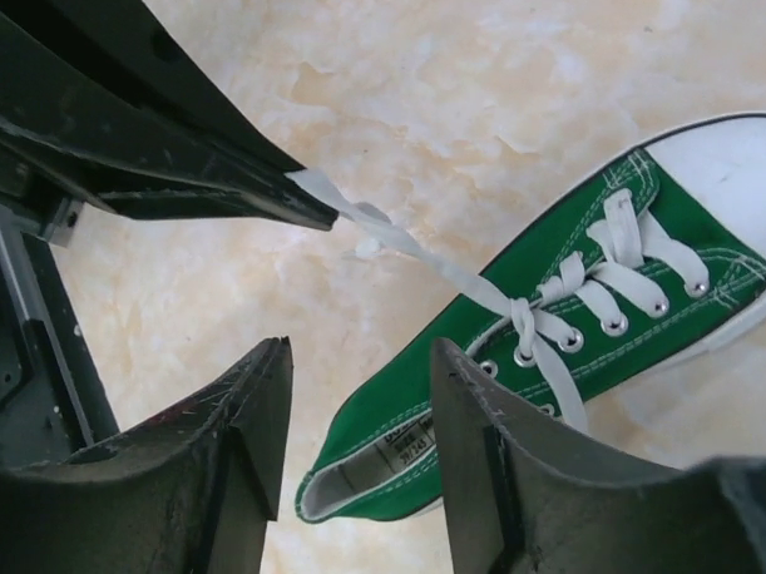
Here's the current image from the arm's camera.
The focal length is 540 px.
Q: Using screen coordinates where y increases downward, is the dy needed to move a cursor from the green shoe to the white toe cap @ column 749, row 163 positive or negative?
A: Negative.
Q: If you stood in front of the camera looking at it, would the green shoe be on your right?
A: No.
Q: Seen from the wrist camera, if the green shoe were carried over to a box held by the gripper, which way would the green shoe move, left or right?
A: Left.
